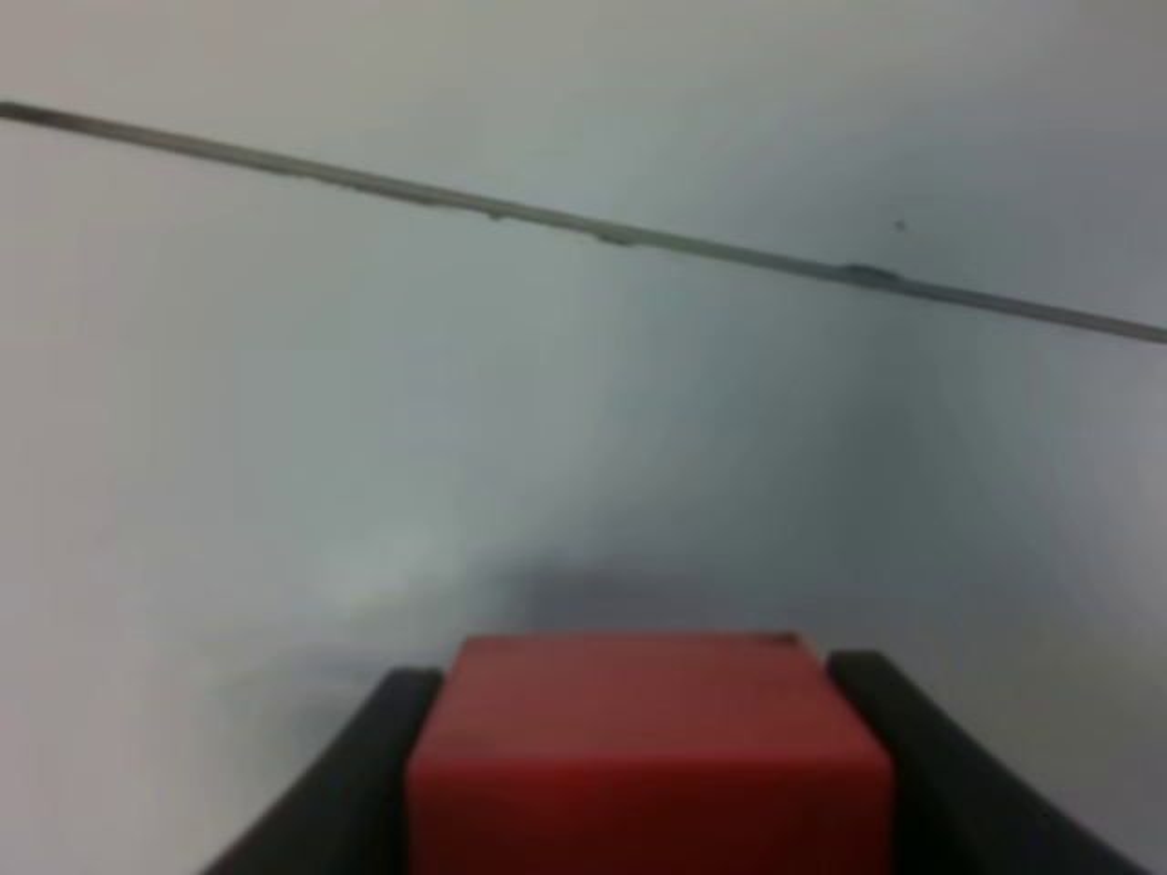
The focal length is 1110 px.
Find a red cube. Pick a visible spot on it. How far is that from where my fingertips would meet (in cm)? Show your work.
Where the fingertips would meet: at (610, 715), depth ~ 12.0 cm
Red cube: at (577, 755), depth ~ 9.9 cm
Forward = object depth - fingertip depth = 9.9 - 12.0 = -2.1 cm
Right of the fingertips ~ -0.3 cm
Down from the fingertips ~ -0.2 cm
Total distance = sqrt(forward**2 + right**2 + down**2) = sqrt((-2.1)**2 + (-0.3)**2 + (-0.2)**2) = 2.1 cm
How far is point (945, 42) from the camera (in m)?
0.161
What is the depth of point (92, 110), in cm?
17.0
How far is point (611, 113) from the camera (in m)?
0.164
